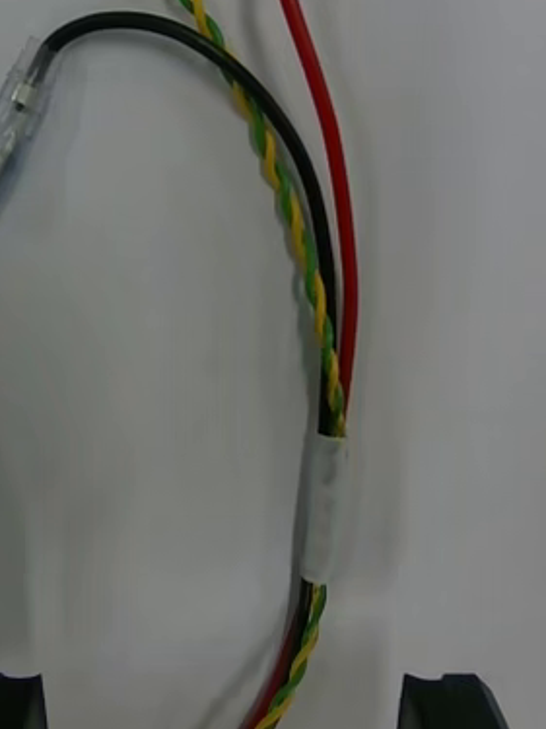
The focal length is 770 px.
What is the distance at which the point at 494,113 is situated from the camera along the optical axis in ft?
0.323

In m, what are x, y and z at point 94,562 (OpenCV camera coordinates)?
(-0.026, 0.028, 0.110)

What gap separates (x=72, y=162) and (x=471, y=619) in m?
0.092

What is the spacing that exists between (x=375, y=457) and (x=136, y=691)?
0.170 ft

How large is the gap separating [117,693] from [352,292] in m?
0.071

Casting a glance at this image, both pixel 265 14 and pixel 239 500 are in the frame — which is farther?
pixel 239 500

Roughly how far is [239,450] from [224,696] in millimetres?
43

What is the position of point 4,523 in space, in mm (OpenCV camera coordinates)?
(-37, 22, 106)

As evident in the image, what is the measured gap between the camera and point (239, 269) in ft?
0.326

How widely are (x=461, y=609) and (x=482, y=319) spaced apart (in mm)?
48

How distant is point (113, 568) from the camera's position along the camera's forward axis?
11.1cm

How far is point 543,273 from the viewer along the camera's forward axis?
0.107 metres

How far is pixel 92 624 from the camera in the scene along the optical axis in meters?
0.114

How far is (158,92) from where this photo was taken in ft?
0.295

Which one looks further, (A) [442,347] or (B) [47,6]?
(A) [442,347]

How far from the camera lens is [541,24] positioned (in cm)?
9.6

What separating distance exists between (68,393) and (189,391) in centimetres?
1.6

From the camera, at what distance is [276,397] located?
0.107 m

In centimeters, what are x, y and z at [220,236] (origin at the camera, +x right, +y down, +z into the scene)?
(-0.7, -1.6, 9.8)

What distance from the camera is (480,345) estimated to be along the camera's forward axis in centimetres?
10.9

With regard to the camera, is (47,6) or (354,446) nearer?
(47,6)
